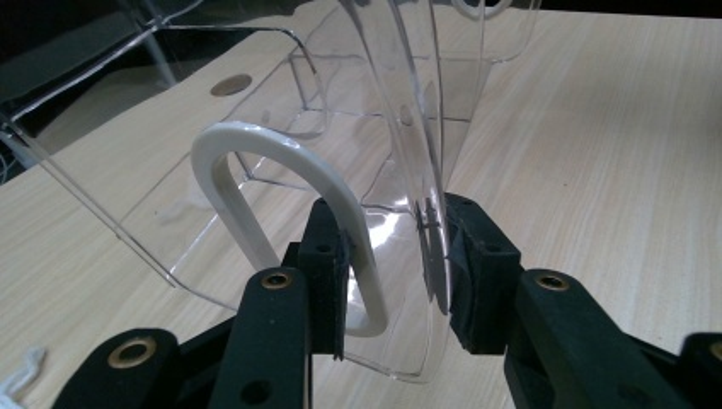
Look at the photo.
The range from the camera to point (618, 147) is 25.5 centimeters.
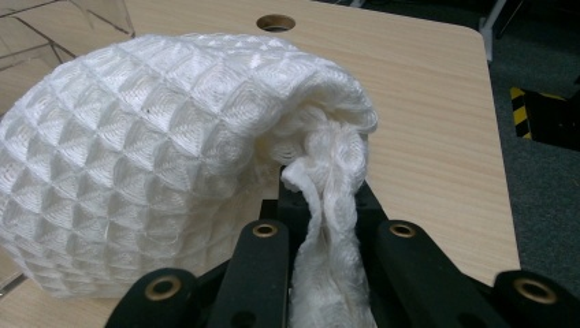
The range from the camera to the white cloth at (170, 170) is 8.2 centimeters.
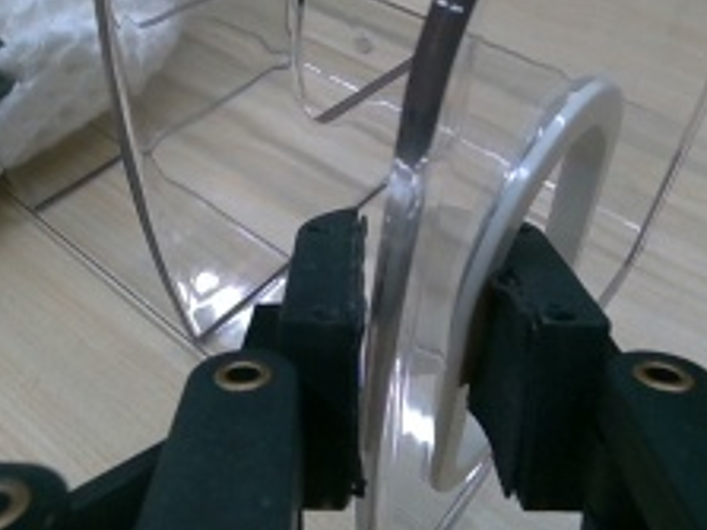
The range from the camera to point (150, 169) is 24.1 centimeters.
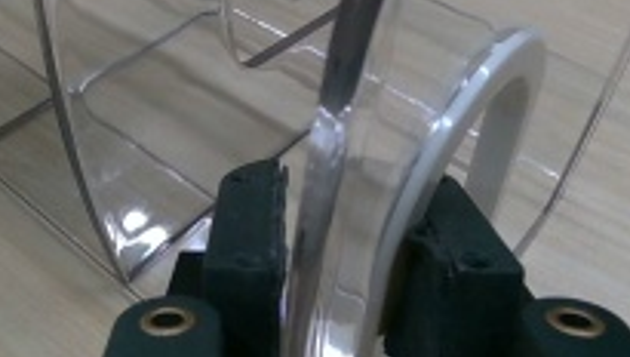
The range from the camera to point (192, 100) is 24.3 centimeters.
